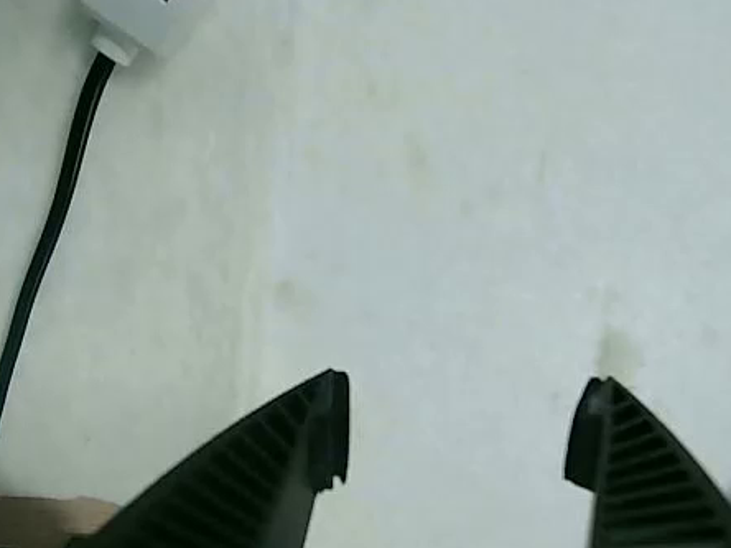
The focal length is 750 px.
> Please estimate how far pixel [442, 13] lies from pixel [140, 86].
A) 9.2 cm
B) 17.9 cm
A)
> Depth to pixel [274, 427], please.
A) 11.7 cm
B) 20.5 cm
A)
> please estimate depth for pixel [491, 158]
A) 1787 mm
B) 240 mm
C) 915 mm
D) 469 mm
B)
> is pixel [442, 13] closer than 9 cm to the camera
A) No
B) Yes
A)
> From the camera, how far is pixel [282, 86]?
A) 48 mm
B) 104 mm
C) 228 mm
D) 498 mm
C)
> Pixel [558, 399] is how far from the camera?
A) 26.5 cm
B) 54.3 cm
A)
